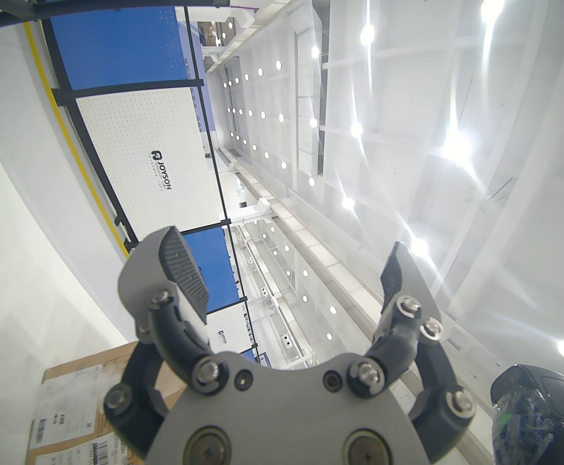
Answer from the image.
pixel column 440, row 115 farther than pixel column 479, row 78 by: 1.9 feet
pixel column 377, row 191 farther than pixel column 84, row 226 by: 10.0 feet
pixel column 361, row 156 farther than the labelled carton near column 80, row 396 by: 14.5 feet
pixel column 391, row 26 farther than pixel column 66, row 181 by: 5.4 feet
Euclidean distance pixel column 66, row 181 to pixel column 440, row 115: 15.2 feet
